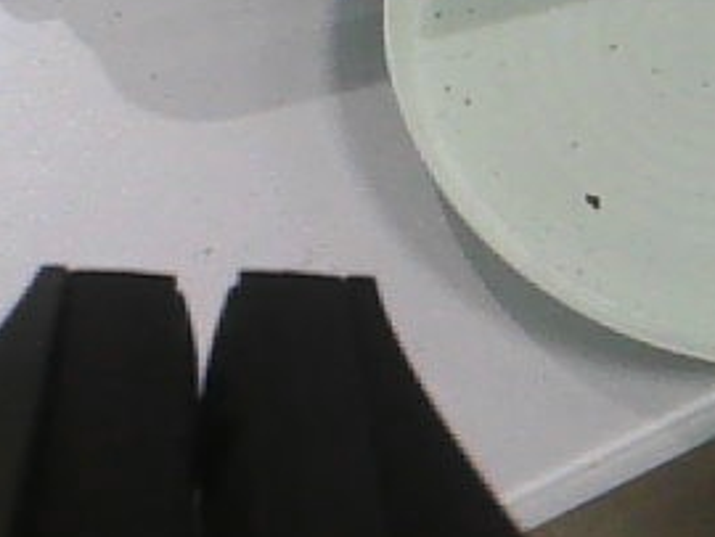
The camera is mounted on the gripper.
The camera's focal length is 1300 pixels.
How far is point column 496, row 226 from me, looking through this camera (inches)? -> From the lens, point column 496, row 226 is about 13.9 in away.
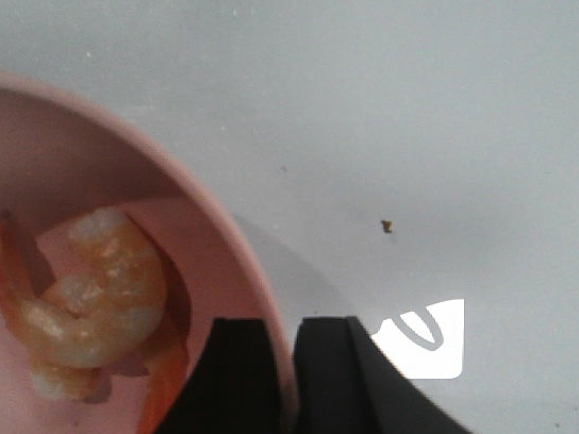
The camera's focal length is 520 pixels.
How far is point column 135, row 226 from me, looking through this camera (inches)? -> From the lens, point column 135, row 226 is about 6.0 in away.
